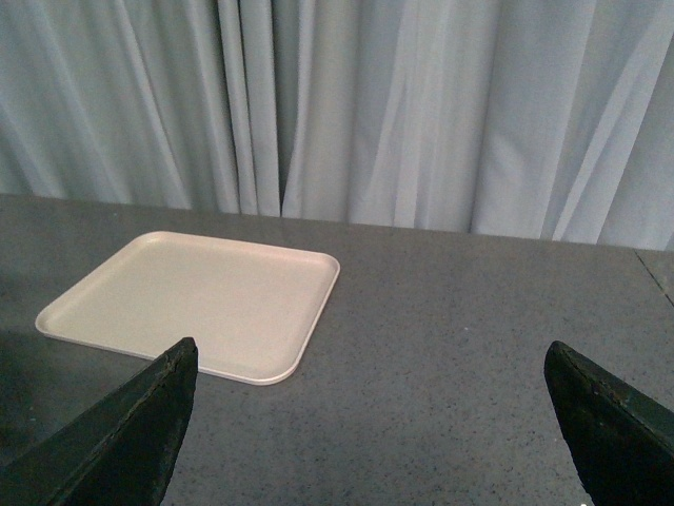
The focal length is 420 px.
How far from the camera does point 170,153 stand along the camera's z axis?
67.8 centimetres

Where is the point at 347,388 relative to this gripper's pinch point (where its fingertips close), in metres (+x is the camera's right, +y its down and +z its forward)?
(0.001, 0.100, 0.293)

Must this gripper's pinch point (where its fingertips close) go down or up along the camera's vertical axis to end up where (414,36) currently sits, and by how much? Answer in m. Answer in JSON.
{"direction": "up", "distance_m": 0.279}

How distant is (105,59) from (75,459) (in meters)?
0.730

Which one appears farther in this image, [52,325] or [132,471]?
[52,325]

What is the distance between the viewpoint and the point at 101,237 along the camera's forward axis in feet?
2.151

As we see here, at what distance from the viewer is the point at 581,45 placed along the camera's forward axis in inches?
17.67

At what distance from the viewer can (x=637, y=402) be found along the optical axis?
7.6cm

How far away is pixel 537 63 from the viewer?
0.477m

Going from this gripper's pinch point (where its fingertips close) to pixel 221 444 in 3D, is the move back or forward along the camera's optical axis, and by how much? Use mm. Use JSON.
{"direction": "forward", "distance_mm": 244}

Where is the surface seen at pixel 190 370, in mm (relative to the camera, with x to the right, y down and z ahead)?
(-33, 25, 94)

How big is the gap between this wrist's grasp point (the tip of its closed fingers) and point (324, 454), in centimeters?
27.3

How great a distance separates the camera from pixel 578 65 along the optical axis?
1.508 ft

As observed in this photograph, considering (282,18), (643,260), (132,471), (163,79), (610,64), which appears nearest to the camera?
(132,471)

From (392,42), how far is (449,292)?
305mm

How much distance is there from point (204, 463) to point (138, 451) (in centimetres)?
29.5

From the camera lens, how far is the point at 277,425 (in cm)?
36.0

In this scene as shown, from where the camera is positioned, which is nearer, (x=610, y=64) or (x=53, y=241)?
(x=610, y=64)

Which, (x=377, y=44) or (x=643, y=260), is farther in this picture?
(x=643, y=260)

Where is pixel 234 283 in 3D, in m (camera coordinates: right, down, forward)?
(-0.133, 0.032, 0.543)

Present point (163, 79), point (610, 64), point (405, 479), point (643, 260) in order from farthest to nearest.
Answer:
point (163, 79) > point (643, 260) > point (610, 64) > point (405, 479)

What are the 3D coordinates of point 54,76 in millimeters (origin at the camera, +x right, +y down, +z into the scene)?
(-437, -280, 640)

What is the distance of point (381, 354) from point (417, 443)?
10.4 centimetres

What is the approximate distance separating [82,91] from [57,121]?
10.7cm

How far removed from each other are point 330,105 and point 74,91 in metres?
0.404

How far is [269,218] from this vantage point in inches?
27.96

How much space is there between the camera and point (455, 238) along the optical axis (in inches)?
25.31
